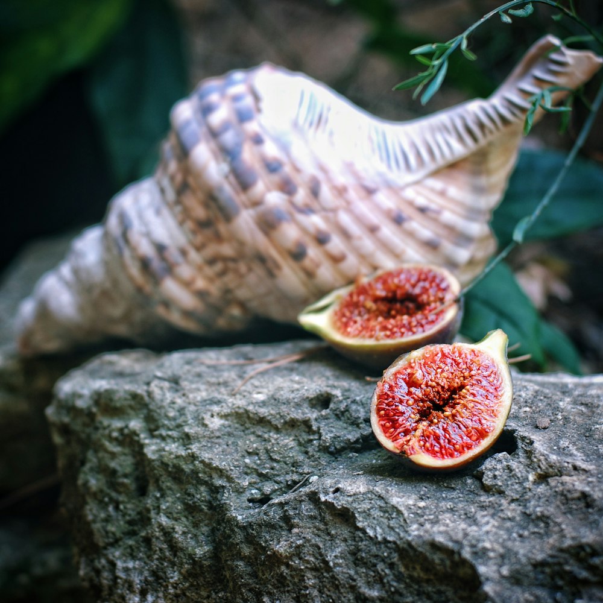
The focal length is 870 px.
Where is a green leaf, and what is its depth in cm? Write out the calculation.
Location: (503, 313)
Edges: (477, 283), (544, 363)
Size in the image = sqrt((544 - 477)^2 + (363 - 283)^2) = 104 px
Physical size: about 4.2 cm
Depth = focal length * physical size / size in the image = 870 * 4.2 / 104 = 35.1 cm
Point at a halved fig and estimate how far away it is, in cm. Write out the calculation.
Location: (388, 313)
Edges: (304, 328), (457, 299)
Size in the image = sqrt((457 - 304)^2 + (328 - 299)^2) = 156 px
Physical size: about 5.2 cm
Depth = focal length * physical size / size in the image = 870 * 5.2 / 156 = 29.0 cm
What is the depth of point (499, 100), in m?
0.312
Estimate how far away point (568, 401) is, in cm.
25.8
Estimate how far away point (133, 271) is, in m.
0.330
